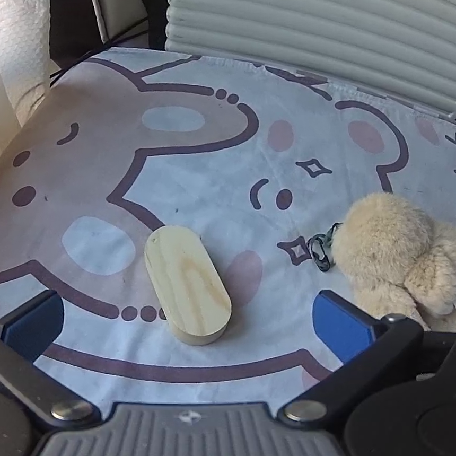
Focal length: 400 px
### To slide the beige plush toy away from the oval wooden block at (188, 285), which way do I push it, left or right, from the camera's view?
Right

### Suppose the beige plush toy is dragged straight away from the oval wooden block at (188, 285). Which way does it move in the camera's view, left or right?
Right

